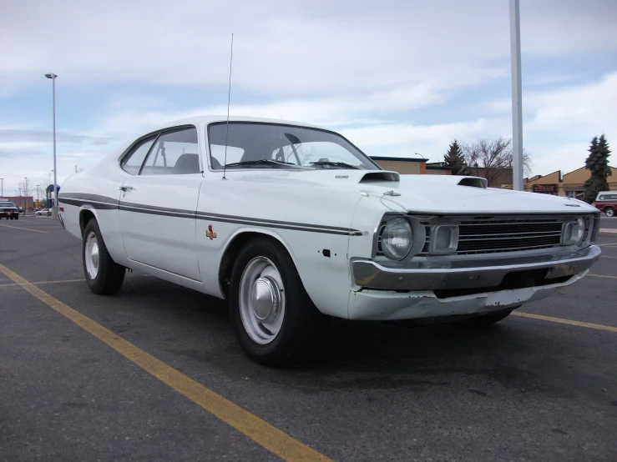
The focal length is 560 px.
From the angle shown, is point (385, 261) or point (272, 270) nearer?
point (385, 261)

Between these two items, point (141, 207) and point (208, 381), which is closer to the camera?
point (208, 381)

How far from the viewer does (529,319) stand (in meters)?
4.56

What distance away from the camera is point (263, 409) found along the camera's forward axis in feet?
8.62

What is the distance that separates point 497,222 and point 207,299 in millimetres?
3124

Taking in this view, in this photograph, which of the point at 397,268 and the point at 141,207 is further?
the point at 141,207

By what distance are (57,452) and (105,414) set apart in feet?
1.18

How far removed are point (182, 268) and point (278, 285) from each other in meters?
1.04

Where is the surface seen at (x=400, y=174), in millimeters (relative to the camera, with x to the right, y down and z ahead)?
(611, -375, 3695)

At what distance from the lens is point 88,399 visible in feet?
8.96

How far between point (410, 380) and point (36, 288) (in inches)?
171

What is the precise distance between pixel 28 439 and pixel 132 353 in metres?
1.21

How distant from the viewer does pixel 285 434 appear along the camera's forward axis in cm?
237

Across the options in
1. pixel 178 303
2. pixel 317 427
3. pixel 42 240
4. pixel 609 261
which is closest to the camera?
pixel 317 427

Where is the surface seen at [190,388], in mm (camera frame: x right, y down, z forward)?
(-614, 821, 2898)

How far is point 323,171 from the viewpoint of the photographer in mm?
3709

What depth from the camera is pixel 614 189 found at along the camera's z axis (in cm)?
6438

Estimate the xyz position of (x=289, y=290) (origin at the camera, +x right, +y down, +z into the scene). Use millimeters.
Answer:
(-104, 322, 2994)

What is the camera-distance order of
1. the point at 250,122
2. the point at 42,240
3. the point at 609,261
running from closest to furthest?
the point at 250,122 < the point at 609,261 < the point at 42,240

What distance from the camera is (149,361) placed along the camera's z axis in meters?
3.34

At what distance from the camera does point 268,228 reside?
313 cm

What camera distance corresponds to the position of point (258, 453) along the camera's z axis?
2.20 m

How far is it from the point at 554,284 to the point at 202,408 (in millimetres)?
2178
